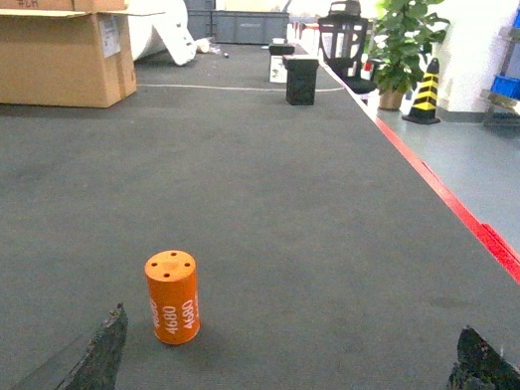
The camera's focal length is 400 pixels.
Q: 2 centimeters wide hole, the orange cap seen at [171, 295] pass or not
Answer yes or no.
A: No.
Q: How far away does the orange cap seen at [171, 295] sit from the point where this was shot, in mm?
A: 350 millimeters.
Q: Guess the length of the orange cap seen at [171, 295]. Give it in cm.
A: 9.1 centimeters.
